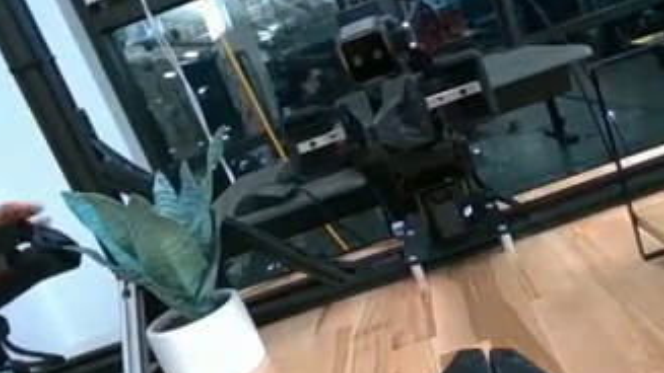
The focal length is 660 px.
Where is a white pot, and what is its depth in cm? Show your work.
Position in the image: (210, 351)
Opposite edges: (164, 365), (252, 324)
Apparent size = √((252 − 164)² + (365 − 324)²) = 97 px
Real size ≈ 9.1 cm
Depth = focal length × real size ÷ apparent size = 660 × 9.1 ÷ 97 = 61.9 cm
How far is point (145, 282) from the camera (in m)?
0.62
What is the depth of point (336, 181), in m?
1.16
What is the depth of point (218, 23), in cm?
354.4
